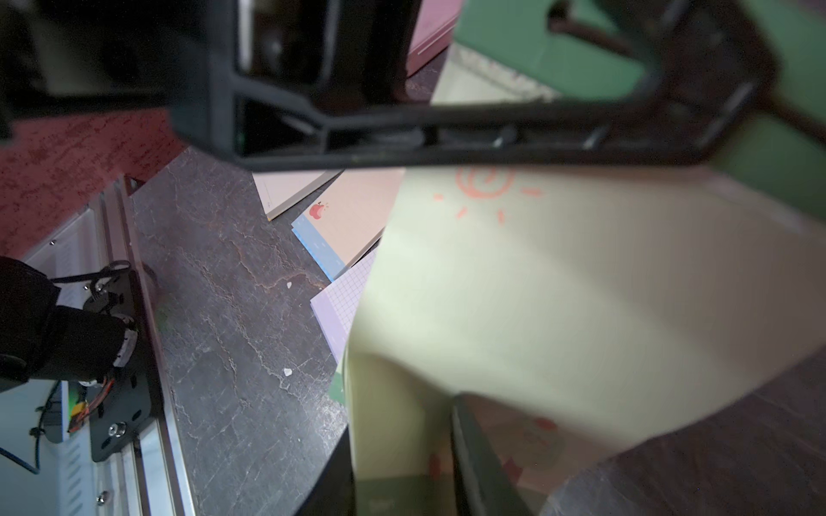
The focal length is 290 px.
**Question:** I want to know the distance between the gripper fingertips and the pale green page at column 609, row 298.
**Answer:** 68mm.

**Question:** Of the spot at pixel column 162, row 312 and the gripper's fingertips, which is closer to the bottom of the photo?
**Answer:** The gripper's fingertips.

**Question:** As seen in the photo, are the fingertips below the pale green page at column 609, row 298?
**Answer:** Yes.

